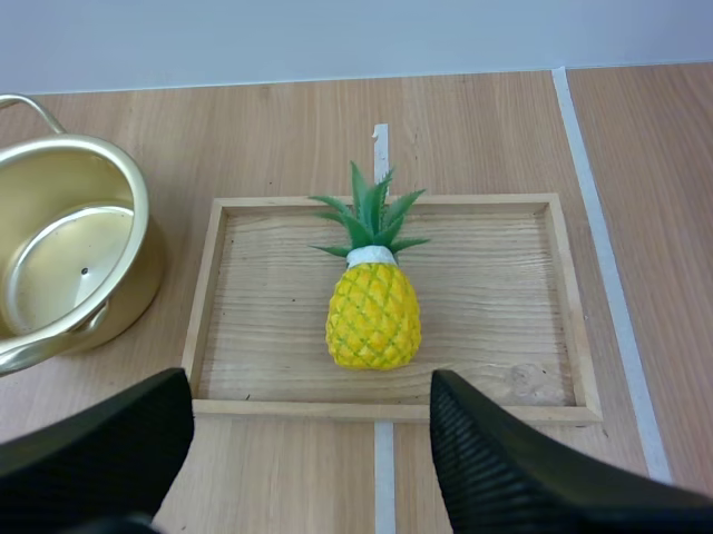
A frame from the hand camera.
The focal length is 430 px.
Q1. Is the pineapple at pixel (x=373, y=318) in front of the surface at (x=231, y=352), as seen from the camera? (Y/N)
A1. Y

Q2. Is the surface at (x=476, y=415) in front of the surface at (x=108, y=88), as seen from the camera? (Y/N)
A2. Y

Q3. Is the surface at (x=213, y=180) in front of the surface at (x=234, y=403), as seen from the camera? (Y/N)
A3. N

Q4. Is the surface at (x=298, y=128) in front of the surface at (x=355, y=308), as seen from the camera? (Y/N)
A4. N

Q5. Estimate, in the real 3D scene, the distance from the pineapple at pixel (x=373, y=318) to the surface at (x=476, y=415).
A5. ~15.7 centimetres

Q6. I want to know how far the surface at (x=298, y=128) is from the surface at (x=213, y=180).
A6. ~8.9 centimetres

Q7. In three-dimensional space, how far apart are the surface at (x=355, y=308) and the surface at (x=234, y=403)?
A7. ~10.1 centimetres

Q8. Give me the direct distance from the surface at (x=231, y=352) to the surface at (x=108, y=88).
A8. ~31.3 centimetres

